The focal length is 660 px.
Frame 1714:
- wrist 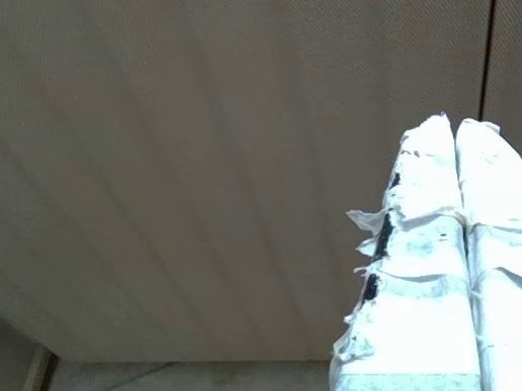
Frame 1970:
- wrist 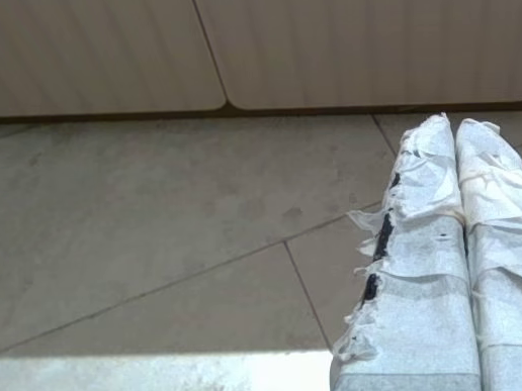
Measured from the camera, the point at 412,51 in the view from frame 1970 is 81.6 centimetres away.
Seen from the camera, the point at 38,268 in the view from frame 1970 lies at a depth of 92.1 centimetres.
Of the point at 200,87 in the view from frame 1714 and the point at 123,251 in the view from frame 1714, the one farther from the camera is the point at 123,251 in the view from frame 1714.
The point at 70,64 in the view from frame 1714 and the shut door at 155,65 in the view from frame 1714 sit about 4.3 centimetres from each other.
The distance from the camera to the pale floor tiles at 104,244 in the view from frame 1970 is 92.3 centimetres.
